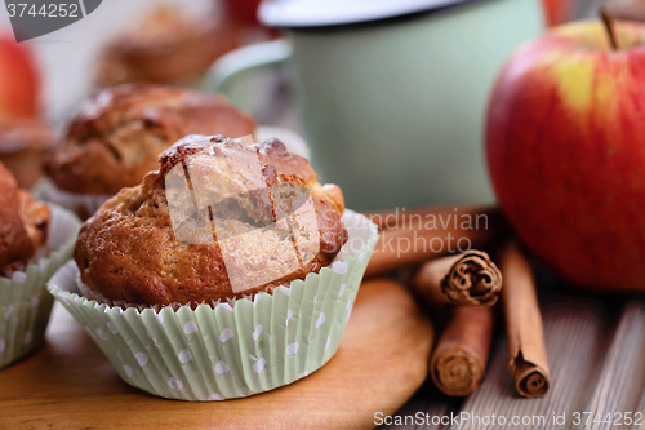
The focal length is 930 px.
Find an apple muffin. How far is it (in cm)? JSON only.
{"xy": [213, 226], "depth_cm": 19.8}
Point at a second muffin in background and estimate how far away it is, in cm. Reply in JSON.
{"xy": [130, 138], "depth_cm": 27.1}
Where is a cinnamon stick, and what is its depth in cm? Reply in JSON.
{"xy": [524, 326], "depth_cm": 21.7}
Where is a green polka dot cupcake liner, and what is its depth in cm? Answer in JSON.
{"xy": [227, 329], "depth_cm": 19.7}
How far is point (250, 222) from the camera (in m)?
0.200
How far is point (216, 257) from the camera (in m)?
0.196
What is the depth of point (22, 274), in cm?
22.3
